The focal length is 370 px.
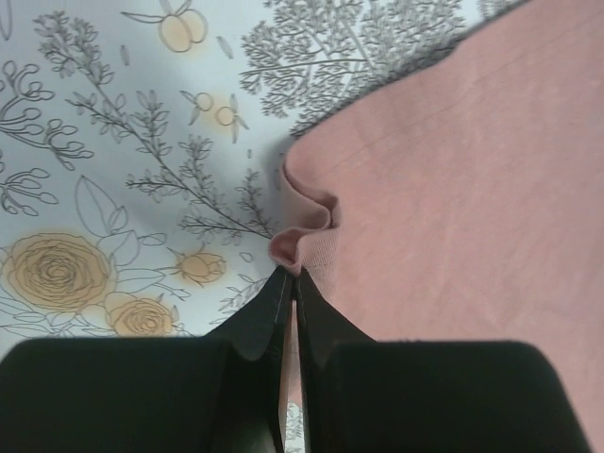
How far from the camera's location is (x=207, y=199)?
0.149m

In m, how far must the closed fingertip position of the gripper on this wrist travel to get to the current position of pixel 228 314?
0.050

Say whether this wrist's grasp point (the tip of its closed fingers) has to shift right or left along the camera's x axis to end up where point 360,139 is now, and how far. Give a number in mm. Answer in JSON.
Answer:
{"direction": "right", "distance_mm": 29}

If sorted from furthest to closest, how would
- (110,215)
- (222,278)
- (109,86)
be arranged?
(222,278)
(110,215)
(109,86)

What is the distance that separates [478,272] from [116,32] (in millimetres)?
206

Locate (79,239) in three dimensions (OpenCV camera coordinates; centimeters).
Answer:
(-8.4, 0.4, 14.4)

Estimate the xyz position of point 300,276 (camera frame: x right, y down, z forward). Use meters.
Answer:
(0.002, 0.016, 0.128)

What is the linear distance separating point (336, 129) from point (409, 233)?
2.65 inches

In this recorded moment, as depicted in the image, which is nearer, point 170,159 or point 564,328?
point 170,159

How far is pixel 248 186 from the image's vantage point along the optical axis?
15.1 centimetres

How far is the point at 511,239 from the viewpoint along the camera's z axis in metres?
0.204

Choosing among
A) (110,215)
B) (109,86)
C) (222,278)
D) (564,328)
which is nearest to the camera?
(109,86)

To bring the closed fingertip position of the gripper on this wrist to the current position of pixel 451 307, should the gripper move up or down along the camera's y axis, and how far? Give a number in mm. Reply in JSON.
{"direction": "down", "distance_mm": 28}

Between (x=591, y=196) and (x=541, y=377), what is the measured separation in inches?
8.94

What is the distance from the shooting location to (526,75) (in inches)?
6.15

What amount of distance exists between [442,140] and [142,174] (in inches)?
4.89

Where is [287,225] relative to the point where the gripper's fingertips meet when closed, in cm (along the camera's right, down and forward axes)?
(-0.2, -2.0, 1.4)

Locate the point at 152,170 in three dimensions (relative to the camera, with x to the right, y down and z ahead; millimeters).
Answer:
(-53, -22, 138)

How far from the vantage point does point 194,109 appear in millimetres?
132

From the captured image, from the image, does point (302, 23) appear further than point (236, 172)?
No

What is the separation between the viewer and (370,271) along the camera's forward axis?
0.187m

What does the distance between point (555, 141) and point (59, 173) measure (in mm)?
217

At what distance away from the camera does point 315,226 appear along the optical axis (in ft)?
0.521

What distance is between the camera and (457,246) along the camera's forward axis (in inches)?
7.69

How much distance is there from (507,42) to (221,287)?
159mm

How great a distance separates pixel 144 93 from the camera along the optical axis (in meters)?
0.125

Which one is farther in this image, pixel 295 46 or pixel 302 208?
pixel 302 208
